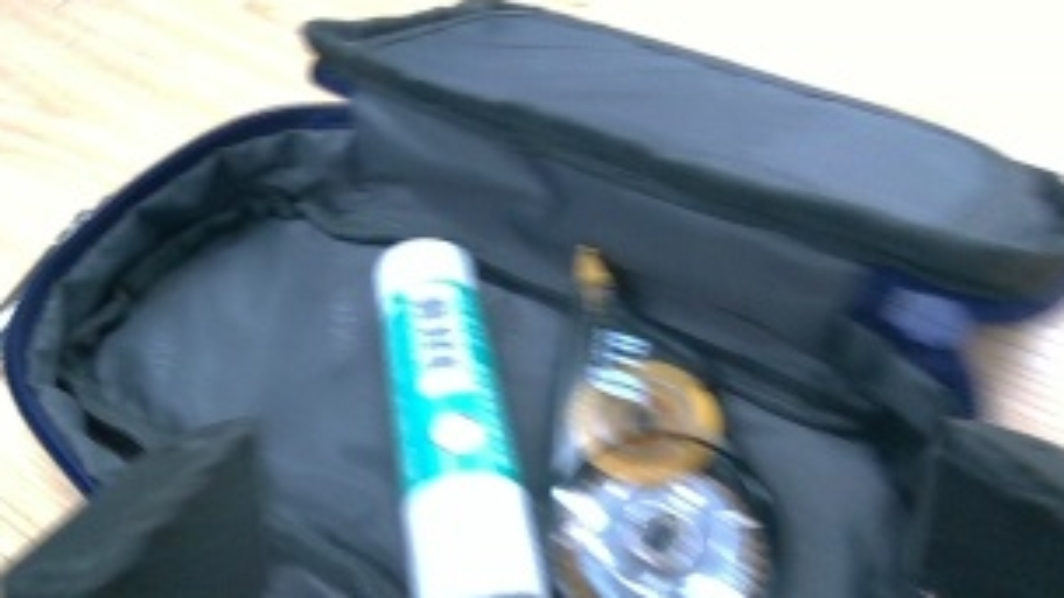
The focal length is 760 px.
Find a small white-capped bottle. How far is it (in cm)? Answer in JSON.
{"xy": [477, 571], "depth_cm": 14.2}
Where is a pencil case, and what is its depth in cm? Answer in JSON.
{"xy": [824, 232], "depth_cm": 15.4}
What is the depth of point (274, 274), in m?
0.225
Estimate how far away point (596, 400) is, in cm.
16.8
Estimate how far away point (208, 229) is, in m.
0.227
